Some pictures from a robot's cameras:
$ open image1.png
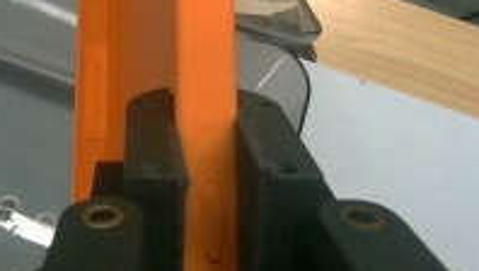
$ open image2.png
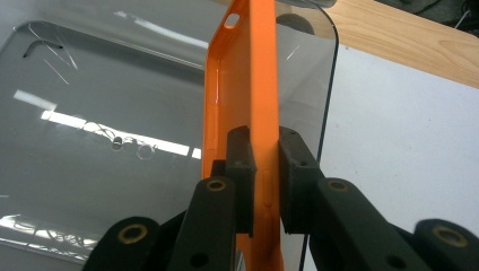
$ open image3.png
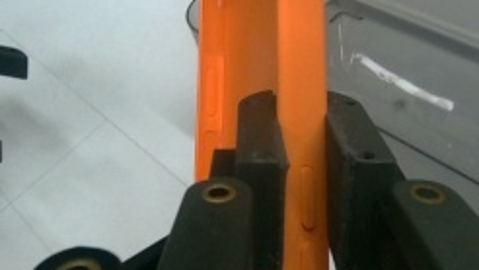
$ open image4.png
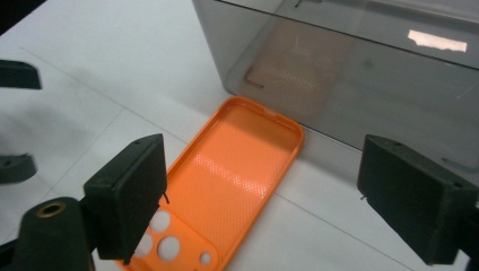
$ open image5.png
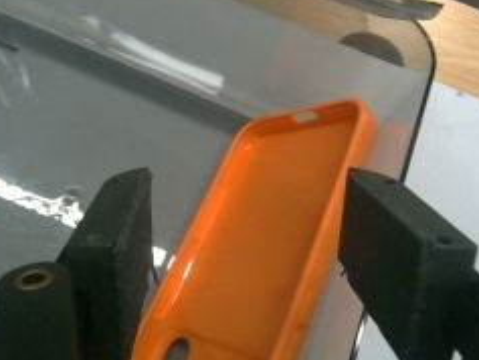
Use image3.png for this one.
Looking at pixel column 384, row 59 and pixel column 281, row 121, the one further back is pixel column 384, row 59.
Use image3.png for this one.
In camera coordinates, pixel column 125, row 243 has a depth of 292 mm.
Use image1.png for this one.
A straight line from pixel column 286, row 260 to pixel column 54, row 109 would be 243 mm long.
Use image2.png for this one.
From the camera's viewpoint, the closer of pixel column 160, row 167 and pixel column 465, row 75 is pixel column 160, row 167.
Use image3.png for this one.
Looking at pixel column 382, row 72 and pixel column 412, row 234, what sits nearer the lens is pixel column 412, row 234.
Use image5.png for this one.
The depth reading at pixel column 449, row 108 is 269 mm.
